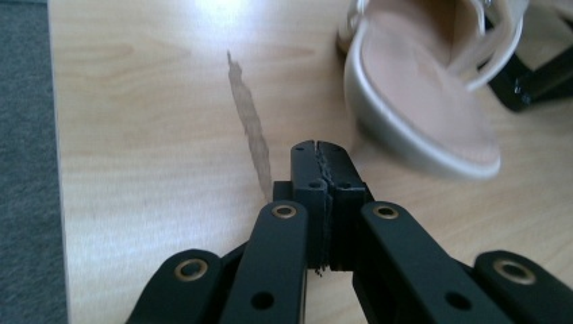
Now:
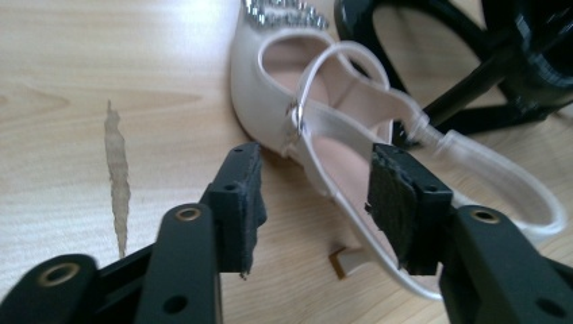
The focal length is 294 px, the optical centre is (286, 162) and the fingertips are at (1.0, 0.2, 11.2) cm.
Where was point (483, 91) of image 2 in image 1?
out of view
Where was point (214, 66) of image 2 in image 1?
[320, 20]
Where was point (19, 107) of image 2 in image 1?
[145, 56]
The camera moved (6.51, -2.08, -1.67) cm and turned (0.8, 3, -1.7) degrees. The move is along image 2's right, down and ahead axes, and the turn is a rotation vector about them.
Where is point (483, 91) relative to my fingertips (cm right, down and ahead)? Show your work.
In image 1: out of view, so can't triangulate
Depth by eye ~ 18.9 cm
Right of the camera = (x - centre x) * depth / focal length = (483 - 286) * 18.9 / 294 = 12.7 cm
Down from the camera = (y - centre y) * depth / focal length = (91 - 162) * 18.9 / 294 = -4.6 cm
Offset = (right, down, depth) - fingertips = (12.7, -4.6, 18.9) - (1.0, 0.2, 11.2) = (11.7, -4.8, 7.7) cm
Would closing now pinch that exact spot? no
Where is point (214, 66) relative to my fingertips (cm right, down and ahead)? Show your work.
In image 1: (320, 20)
Lens distortion: small
With the camera's turn undone = (320, 20) rotated by (-0.8, -3, 1.7) degrees = (308, 27)
Shift in x = 308 - 214 = 94 px
Pixels from centre = 308 - 286 = 22 px
Depth = (focal length * move right - pixels from centre * move ahead) / shift = (294 * 6.51 - 22 * (-1.67)) / 94 = (1913.94 - (-36.74)) / 94 = 1950.68 / 94 = 20.8 cm
Right of the camera = (x - centre x) * depth / focal length = (214 - 286) * 20.8 / 294 = -5.1 cm
Down from the camera = (y - centre y) * depth / focal length = (66 - 162) * 20.8 / 294 = -6.8 cm
Offset = (right, down, depth) - fingertips = (-5.1, -6.8, 20.8) - (1.0, 0.2, 11.2) = (-6.1, -7.0, 9.6) cm
Would closing now pinch that exact spot? no
